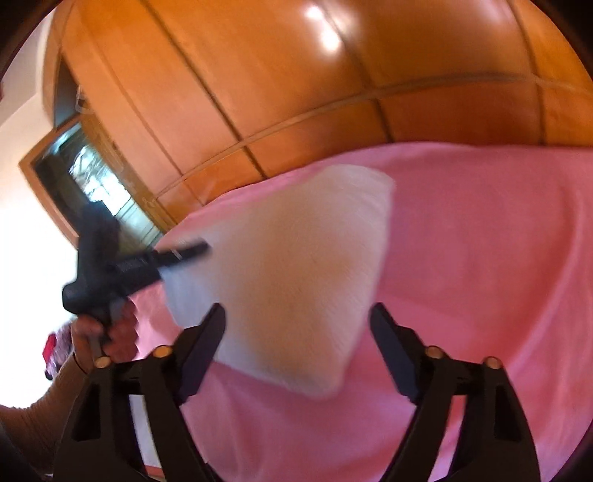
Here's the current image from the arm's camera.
Compared with pixel 374,244, pixel 290,129 is farther from the lens by 9.5 in.
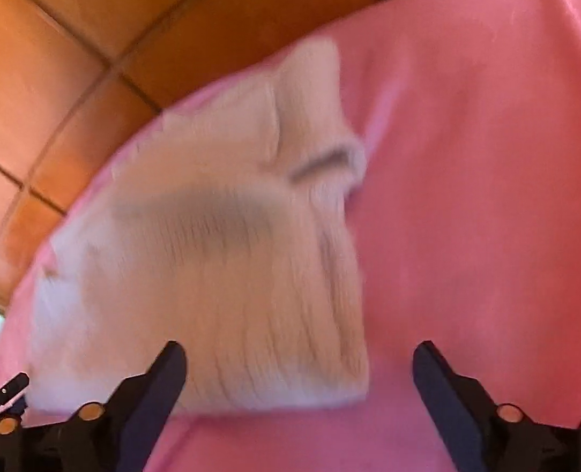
Compared with pixel 405,44, pixel 59,89 is farther from the lens by 6.0 in.
